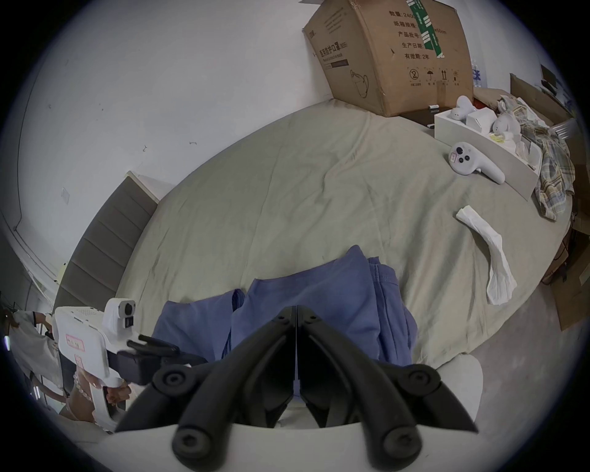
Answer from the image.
(1) Who's closer to the camera, point (272,236) or point (397,361)? Reply in plain English.
Solution: point (397,361)
(2) Is point (360,108) or point (400,206) the nearer one? Reply in plain English.
Solution: Closer: point (400,206)
(3) What's the camera's distance to point (164,199)? Reply in plain English.
Solution: About 105.5 centimetres.
